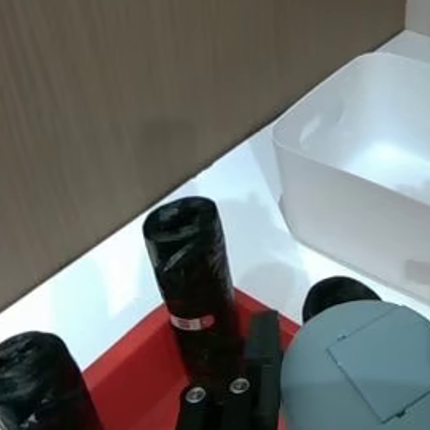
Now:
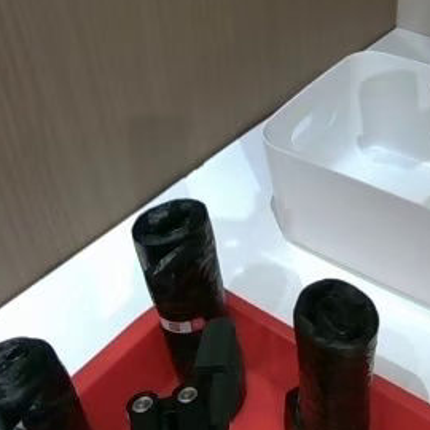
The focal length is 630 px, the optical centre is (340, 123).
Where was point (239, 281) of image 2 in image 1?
[248, 279]
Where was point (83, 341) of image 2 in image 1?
[91, 338]
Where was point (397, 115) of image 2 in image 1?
[405, 116]
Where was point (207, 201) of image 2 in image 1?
[217, 199]
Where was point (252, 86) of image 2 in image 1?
[261, 88]
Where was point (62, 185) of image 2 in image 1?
[73, 184]
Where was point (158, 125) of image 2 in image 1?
[168, 125]
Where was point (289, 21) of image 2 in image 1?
[298, 23]
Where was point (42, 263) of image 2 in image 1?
[52, 261]
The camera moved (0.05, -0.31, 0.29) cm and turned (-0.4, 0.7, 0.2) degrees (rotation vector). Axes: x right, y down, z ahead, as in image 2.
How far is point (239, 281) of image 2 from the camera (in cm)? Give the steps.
In image 1: (248, 279)
Lens distortion: small
With the camera's turn undone = (248, 279) rotated by (0.4, -0.7, -0.2) degrees = (241, 275)
Disparity in y = 275 − 281 = -6 px, too small to triangulate
Depth ≈ 56.5 cm
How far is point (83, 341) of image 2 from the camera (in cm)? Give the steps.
In image 1: (91, 338)
Lens distortion: small
With the camera's turn undone = (91, 338) rotated by (0.4, -0.7, -0.2) degrees = (83, 335)
Disparity in y = 335 − 341 = -6 px, too small to triangulate
Depth ≈ 51.3 cm
